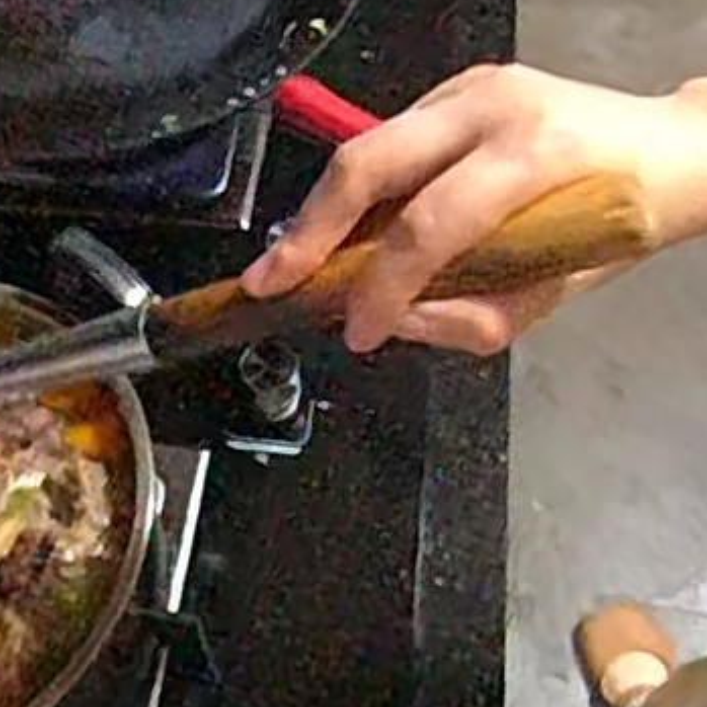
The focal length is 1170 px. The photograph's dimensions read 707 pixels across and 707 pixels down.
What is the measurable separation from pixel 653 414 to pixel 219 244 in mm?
882

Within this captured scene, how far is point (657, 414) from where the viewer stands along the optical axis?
1.545m

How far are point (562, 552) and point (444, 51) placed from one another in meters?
0.777

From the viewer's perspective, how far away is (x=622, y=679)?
142.5 cm

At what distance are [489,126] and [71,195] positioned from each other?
1.769 feet

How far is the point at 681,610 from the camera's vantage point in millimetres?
1477

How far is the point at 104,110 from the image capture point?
804 millimetres

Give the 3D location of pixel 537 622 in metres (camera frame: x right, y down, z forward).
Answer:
(0.213, 0.311, 1.437)

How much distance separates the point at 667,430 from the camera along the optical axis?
154.3 cm

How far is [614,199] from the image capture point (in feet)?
1.045

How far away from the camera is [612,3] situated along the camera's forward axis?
1928mm

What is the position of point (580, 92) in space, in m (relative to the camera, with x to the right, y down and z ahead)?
(0.070, -0.082, 0.363)

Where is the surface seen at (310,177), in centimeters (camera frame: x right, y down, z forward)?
(-3.0, -12.1, 78.9)

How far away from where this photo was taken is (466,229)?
327 mm

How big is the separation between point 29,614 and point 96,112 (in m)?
0.394

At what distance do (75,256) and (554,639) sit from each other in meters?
1.024

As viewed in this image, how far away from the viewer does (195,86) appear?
2.551 feet
